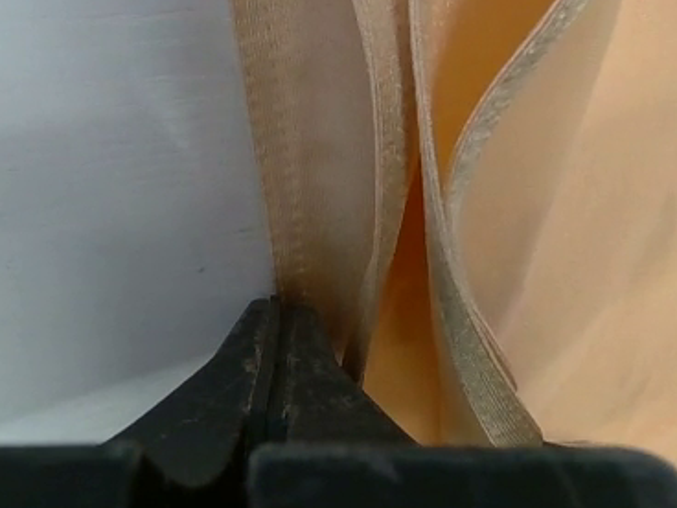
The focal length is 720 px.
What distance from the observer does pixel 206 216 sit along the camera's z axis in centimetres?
13.3

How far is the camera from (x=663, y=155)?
0.171 meters

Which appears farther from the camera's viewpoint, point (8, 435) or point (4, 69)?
point (8, 435)

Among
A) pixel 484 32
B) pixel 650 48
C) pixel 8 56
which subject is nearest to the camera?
pixel 8 56

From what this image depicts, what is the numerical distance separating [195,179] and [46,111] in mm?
28

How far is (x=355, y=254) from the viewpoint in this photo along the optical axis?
5.67 inches

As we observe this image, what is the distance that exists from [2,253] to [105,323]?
0.078 feet

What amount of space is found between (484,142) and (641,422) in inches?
4.57

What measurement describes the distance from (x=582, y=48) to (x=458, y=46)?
0.101ft

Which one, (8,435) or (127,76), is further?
(8,435)

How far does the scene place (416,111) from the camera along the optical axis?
0.435 feet

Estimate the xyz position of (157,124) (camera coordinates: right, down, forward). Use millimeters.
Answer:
(-31, -22, 121)

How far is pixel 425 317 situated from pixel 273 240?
0.041m

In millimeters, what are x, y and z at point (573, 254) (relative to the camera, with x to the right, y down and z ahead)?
(56, 0, 173)

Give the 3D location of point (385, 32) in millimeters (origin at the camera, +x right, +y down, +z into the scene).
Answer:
(8, -38, 122)

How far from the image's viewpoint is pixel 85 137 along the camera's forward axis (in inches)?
4.59

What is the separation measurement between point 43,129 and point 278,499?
0.097m

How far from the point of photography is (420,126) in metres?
0.132

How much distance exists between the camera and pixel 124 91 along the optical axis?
116 mm

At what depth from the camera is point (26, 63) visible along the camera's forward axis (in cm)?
10.7

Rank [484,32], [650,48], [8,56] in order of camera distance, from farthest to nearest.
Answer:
1. [650,48]
2. [484,32]
3. [8,56]

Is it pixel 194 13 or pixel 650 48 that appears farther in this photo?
pixel 650 48

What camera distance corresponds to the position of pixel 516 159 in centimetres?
15.3
